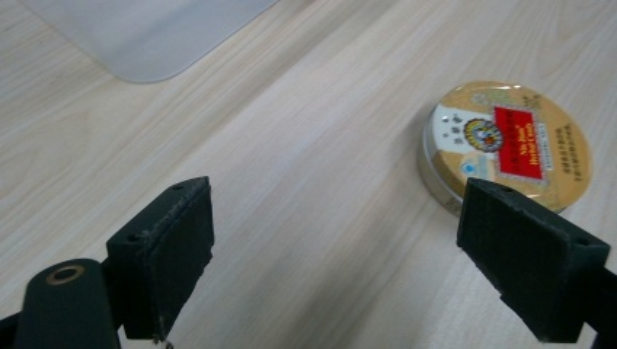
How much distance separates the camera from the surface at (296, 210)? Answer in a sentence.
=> The z-distance from the camera to the surface at (296, 210) is 14.9 cm.
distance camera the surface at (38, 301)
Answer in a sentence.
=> The depth of the surface at (38, 301) is 5.4 cm.
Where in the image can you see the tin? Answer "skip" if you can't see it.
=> (505, 144)
